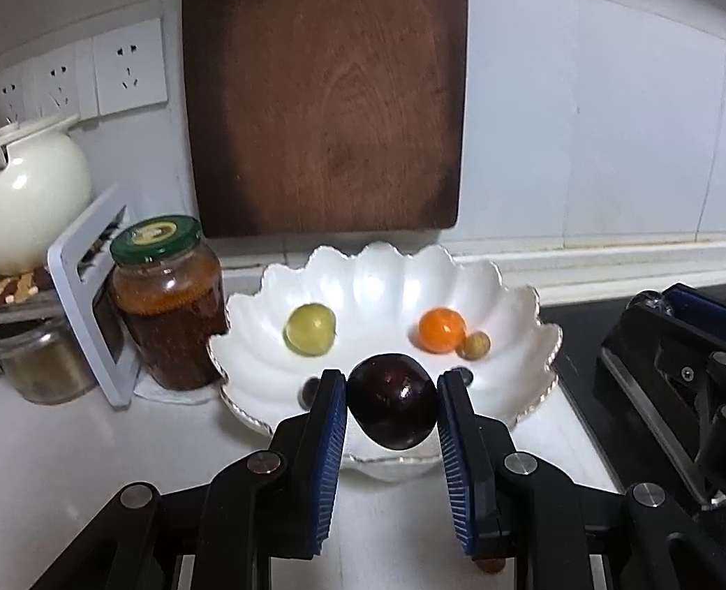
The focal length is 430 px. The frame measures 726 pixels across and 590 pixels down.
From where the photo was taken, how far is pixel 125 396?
0.339 metres

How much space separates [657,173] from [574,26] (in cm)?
22.7

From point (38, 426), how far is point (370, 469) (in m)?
0.339

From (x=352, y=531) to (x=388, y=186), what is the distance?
0.307 metres

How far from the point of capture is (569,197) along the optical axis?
1.509ft

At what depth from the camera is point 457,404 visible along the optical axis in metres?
0.103

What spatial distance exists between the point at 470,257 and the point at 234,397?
1.053ft

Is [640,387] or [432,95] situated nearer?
[640,387]

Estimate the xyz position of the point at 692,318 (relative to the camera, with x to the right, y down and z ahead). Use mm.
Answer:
(127, 11, 130)

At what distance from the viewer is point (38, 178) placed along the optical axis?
283 millimetres

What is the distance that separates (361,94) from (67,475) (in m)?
0.431

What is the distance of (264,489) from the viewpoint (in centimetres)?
7.4

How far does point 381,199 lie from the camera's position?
0.415 m

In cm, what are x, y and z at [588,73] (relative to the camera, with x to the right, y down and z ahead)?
(24.5, -24.2, 37.9)

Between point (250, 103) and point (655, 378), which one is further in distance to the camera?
point (250, 103)

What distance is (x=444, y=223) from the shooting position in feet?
1.409

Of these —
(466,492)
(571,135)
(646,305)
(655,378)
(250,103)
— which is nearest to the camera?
(466,492)

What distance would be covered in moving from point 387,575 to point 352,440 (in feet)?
0.357

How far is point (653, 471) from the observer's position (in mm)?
259

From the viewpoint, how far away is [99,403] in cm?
35.8

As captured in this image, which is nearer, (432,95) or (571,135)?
(432,95)

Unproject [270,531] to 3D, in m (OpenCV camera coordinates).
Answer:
(-0.017, 0.043, 0.069)

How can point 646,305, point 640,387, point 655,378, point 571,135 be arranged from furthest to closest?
1. point 571,135
2. point 640,387
3. point 655,378
4. point 646,305
